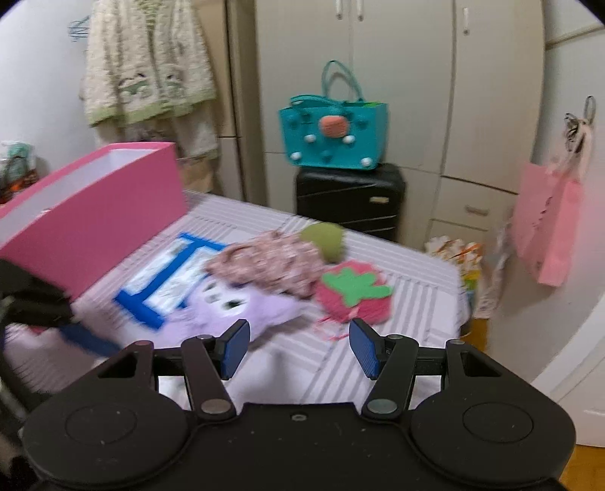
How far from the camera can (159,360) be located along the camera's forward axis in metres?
0.083

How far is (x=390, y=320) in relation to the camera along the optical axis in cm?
23.7

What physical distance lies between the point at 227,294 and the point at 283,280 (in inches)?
1.90

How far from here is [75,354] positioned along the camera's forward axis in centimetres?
19.6

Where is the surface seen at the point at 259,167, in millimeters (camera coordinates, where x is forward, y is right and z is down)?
(1221, -174, -433)

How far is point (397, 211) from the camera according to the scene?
0.834 m

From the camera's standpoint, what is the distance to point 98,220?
262mm

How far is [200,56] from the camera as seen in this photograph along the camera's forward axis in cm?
87.9

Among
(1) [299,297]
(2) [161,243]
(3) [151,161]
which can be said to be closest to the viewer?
(1) [299,297]

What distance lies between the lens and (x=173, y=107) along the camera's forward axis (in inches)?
36.60

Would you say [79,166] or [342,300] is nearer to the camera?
[342,300]

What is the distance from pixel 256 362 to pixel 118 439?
17.5cm

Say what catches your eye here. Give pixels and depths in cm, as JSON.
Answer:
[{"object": "purple doll", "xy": [242, 306], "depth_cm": 20.5}, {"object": "teal bag", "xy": [335, 132], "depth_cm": 74.8}, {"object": "pink open box", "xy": [95, 212], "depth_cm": 25.3}, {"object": "black suitcase", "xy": [350, 204], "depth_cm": 86.0}]

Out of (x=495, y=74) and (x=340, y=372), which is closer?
(x=340, y=372)

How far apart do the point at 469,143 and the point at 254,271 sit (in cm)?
94.4

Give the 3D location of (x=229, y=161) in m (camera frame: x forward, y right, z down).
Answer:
(1.312, -0.343, -0.505)

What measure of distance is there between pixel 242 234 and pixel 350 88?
2.564ft

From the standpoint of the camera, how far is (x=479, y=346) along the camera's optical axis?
0.909 meters
